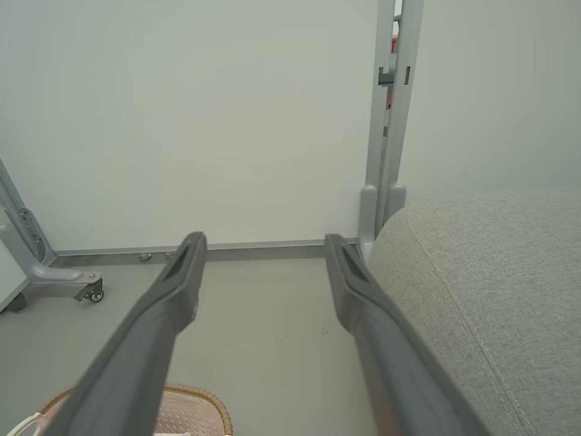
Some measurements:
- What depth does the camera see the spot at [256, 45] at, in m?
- 0.570 m
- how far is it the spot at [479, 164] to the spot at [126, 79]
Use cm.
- 79.1 cm
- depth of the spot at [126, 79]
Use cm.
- 58.4 cm
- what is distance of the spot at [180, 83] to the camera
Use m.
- 0.596 m
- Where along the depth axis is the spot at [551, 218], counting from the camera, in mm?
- 354 mm
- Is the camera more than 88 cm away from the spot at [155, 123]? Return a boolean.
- false
